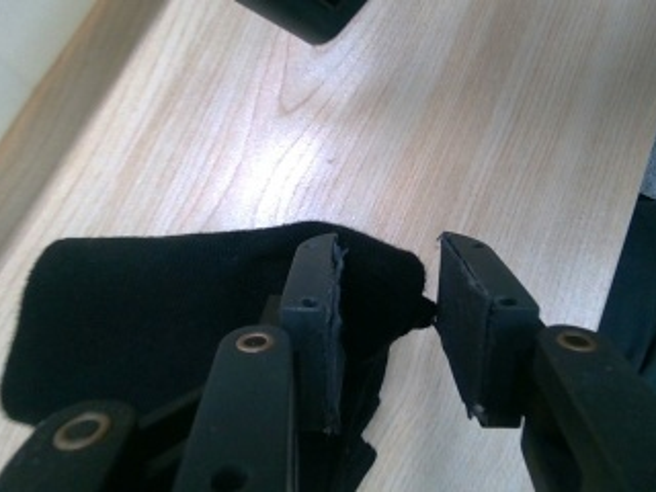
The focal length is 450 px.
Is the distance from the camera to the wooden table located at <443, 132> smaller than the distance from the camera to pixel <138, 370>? No.
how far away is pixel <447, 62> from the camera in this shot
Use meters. 0.174 m.
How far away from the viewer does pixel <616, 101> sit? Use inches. 6.7 in.
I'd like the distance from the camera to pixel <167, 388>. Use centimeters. 9.7 cm.
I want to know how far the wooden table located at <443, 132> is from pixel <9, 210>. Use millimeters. 160 mm.
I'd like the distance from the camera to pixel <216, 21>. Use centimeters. 17.7 cm.
